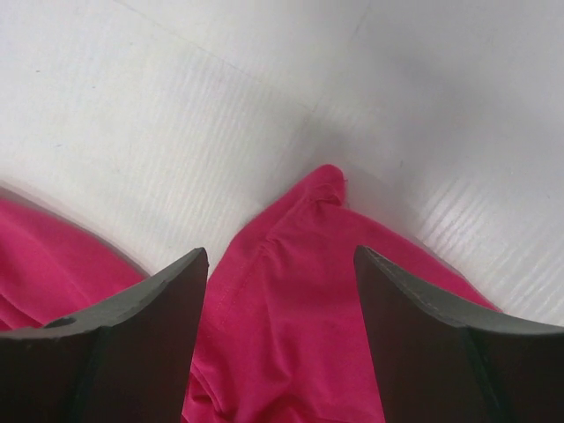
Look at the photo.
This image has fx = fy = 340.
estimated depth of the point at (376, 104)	16 centimeters
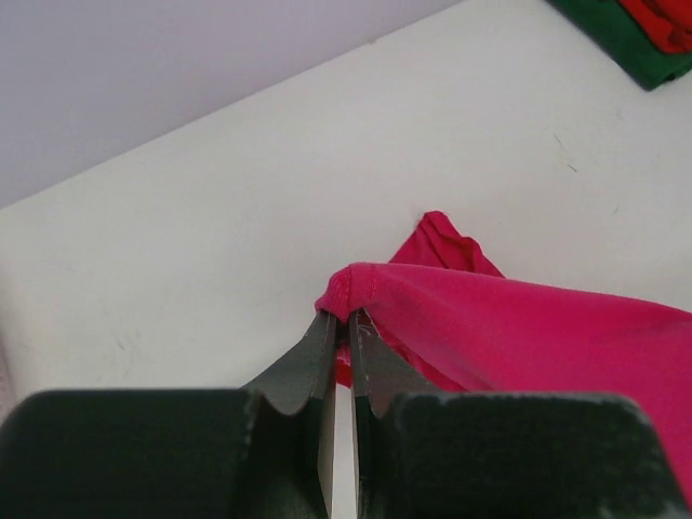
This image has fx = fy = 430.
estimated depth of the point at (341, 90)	54 centimeters
